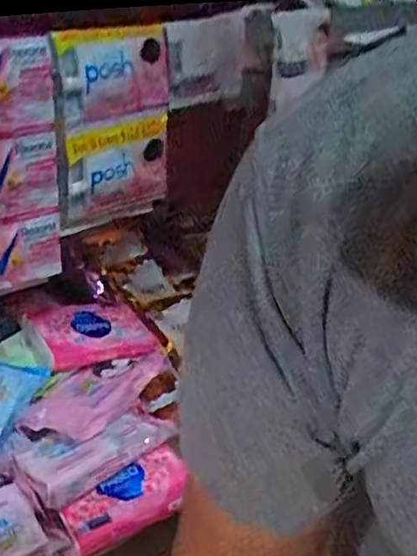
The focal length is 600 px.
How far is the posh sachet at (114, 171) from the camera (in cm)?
65.4
